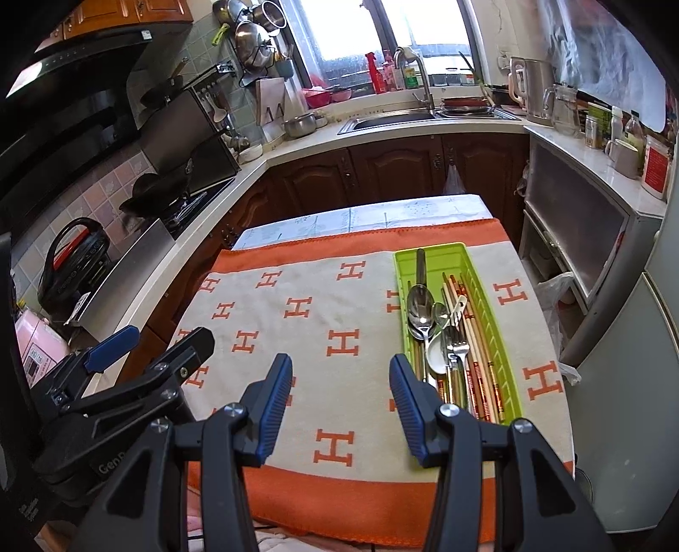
Along the camera's viewing axis, pixel (322, 307) is 42.4 cm out.
Along the camera's viewing axis, pixel (405, 404) is 9.0 cm out.
Weighing pixel (446, 312) against pixel (298, 278) for camera distance, the nearer is pixel (446, 312).
Looking through the camera, pixel (373, 248) is about 49.1 cm away.
Weighing pixel (471, 342) against pixel (236, 326) for camera distance, the nearer is pixel (471, 342).
Pixel (373, 248) and pixel (236, 326) are 29.7 cm apart.
